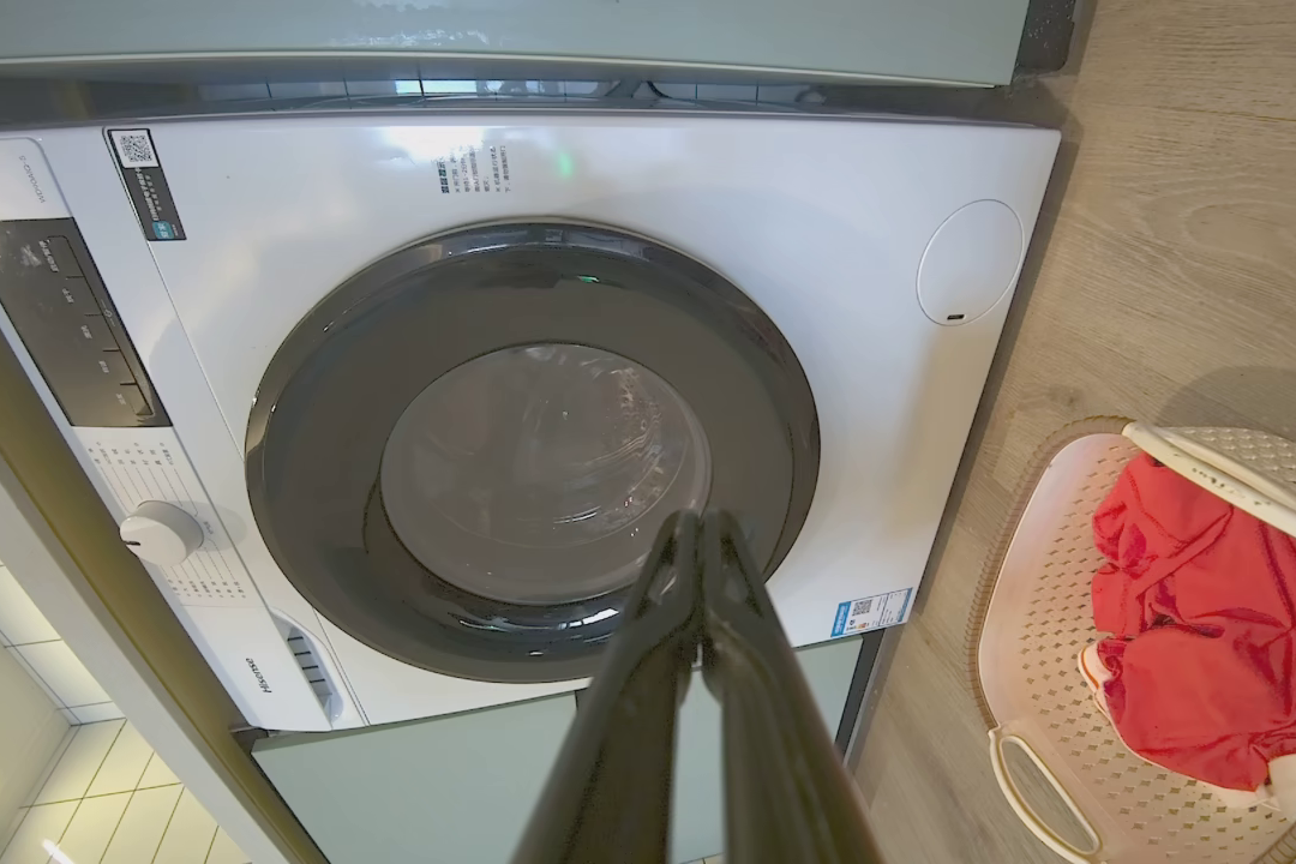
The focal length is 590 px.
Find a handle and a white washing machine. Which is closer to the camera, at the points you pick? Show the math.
Handle: at (1201, 463), depth ≈ 28.7 cm
White washing machine: at (417, 340), depth ≈ 43.3 cm
Comparison: 28.7 < 43.3
Answer: handle
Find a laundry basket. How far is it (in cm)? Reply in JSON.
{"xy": [1153, 817], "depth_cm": 40.0}
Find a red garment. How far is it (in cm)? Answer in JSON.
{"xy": [1243, 658], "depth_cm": 35.0}
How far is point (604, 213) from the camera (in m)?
0.439
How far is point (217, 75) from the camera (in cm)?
36.9
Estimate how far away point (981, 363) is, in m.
0.600
